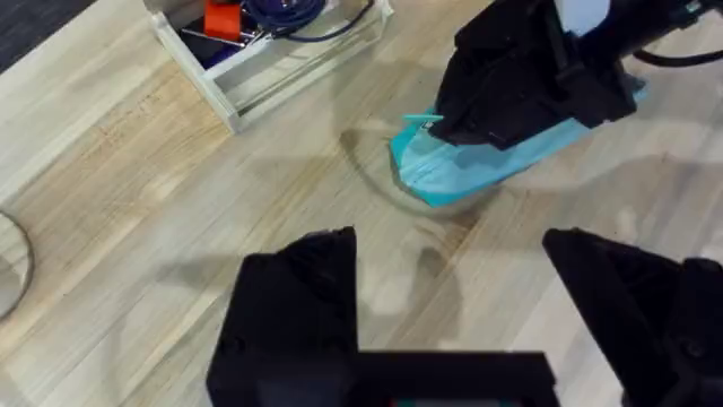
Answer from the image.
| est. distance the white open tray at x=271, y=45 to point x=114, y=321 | 26.3 cm |
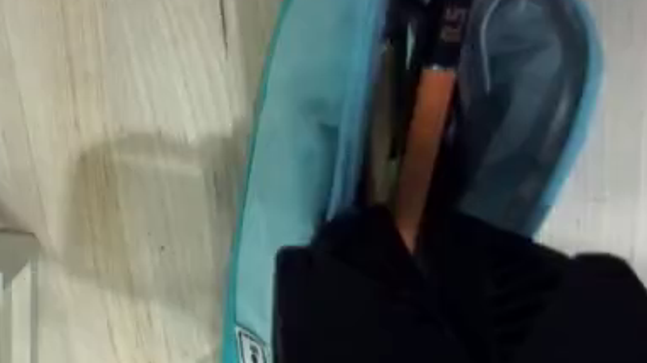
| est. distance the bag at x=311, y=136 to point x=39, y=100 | 13.2 cm |
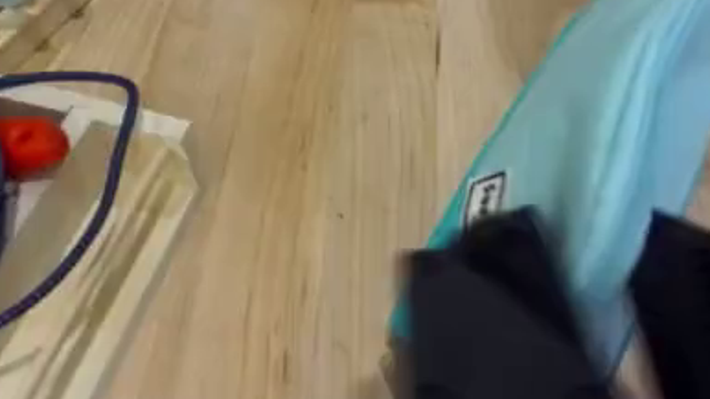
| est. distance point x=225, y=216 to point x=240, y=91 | 6.9 cm |
